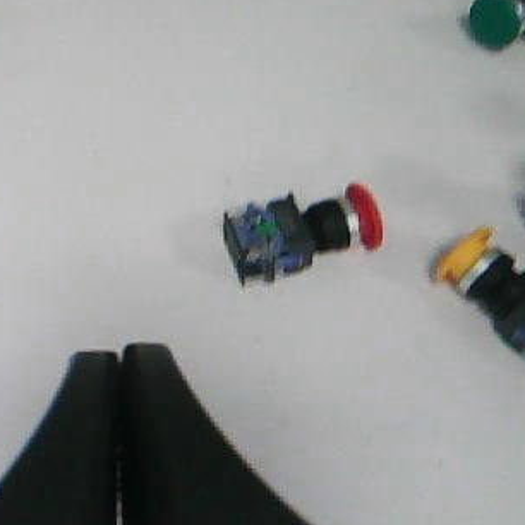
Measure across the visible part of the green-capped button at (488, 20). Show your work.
Actual size ~ 3.3 cm
Edge pixels: (469, 20), (524, 20)
Size in pixels = 524 - 469 = 55 px
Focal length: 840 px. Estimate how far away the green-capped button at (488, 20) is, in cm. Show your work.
Distance = focal length * actual size / size in pixels = 840 * 3.3 / 55 = 50.4 cm
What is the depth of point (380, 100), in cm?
50.1
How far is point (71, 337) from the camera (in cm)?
40.5
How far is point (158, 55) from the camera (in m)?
0.529
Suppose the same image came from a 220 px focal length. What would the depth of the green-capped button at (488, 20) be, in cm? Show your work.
Distance = focal length * actual size / size in pixels = 220 * 3.3 / 55 = 13.2 cm
